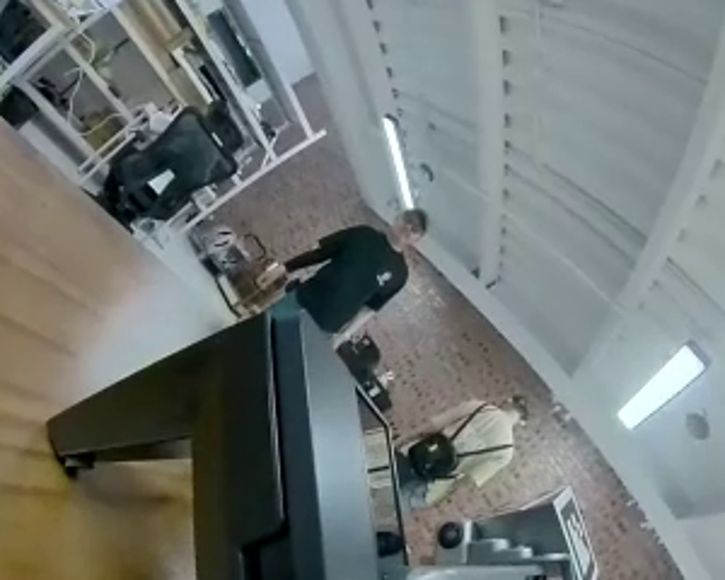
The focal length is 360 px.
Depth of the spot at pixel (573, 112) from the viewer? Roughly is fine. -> 221cm from the camera.
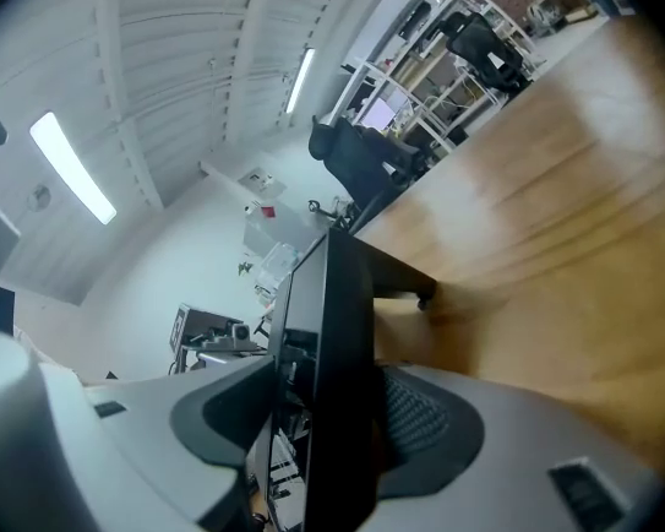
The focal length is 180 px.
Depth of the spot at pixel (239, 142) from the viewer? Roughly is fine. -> 265cm from the camera.
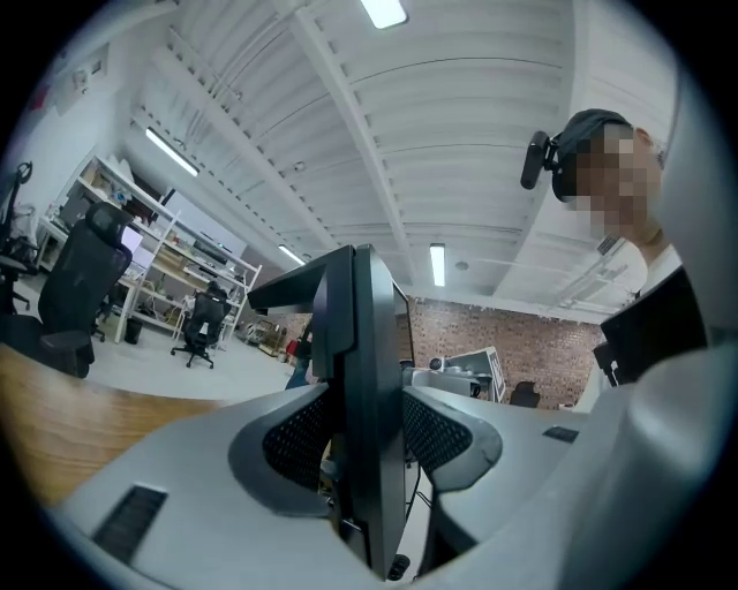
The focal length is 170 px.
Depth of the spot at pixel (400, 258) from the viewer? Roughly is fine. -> 335cm from the camera.
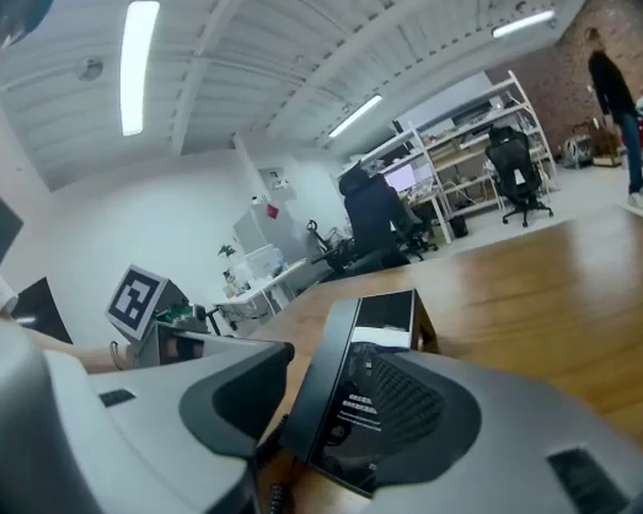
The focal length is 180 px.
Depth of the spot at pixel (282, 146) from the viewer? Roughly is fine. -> 303cm from the camera.
